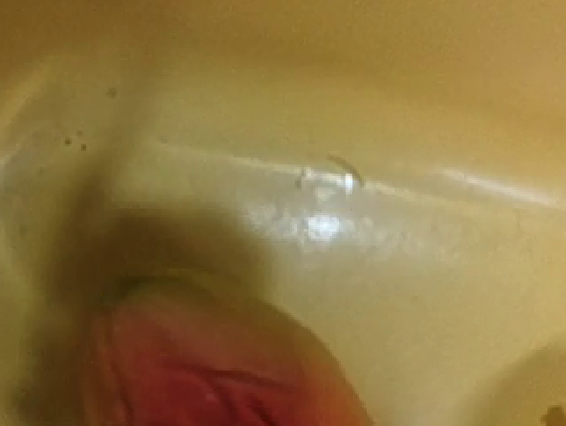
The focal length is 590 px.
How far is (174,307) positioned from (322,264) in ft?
0.123

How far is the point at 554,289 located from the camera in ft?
0.387

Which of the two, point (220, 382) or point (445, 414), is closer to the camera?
point (220, 382)

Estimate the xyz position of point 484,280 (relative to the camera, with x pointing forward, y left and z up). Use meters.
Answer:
(0.118, -0.042, -0.014)

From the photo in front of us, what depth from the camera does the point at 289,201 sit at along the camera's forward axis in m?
0.118

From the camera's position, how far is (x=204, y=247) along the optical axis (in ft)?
0.382

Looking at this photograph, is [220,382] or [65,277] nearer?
[220,382]

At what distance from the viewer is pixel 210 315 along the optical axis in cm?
8.8

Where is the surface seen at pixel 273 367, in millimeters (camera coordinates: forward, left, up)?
(81, 1, -22)

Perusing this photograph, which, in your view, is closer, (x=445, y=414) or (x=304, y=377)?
(x=304, y=377)

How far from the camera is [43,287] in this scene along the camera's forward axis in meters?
0.115

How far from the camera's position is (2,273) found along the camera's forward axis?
114 millimetres

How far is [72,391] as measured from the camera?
114 mm

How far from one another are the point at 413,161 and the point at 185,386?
2.62 inches

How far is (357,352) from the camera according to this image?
0.382 feet

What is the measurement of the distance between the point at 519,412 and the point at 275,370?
0.067 metres

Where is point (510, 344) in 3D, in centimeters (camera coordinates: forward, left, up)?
(11.7, -4.8, -2.7)

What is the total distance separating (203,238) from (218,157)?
1.6 cm

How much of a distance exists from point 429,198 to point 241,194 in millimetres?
38

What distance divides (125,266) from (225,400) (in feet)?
0.160

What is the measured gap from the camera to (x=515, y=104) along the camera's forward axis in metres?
0.112
